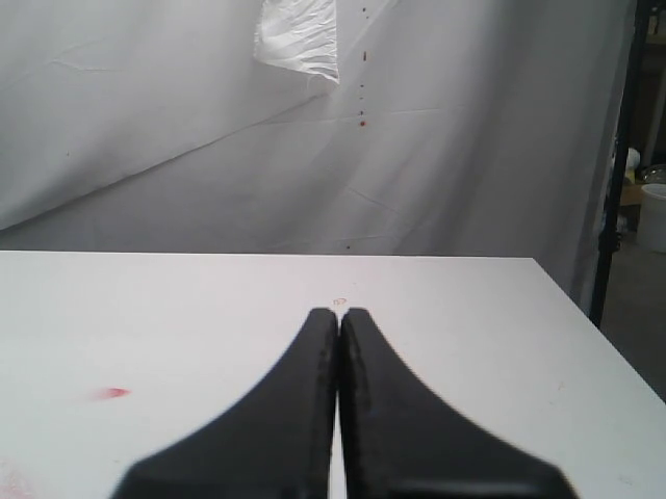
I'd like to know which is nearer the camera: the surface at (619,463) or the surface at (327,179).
Looks like the surface at (619,463).

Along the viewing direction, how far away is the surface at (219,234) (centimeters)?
About 100.6 centimeters from the camera.

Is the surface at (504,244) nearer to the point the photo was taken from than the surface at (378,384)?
No

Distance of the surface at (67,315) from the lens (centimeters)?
55.8 centimeters, roughly.

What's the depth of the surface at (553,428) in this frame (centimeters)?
That's 42.0 centimeters.

